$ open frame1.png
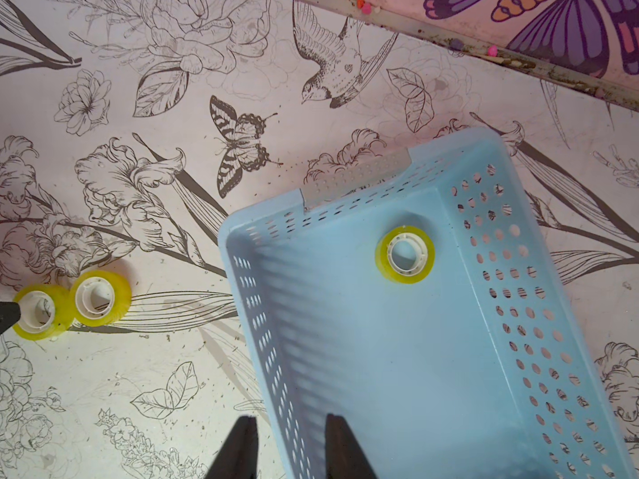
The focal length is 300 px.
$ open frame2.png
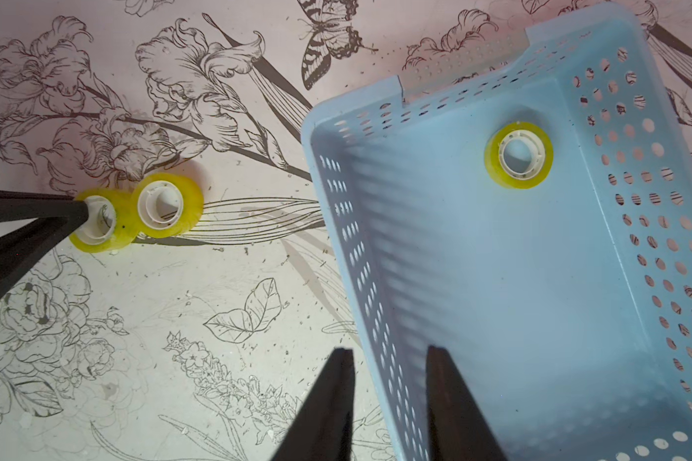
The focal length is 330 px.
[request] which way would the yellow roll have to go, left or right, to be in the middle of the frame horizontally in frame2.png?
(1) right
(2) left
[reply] 2
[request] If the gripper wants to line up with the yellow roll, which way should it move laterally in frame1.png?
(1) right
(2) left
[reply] 2
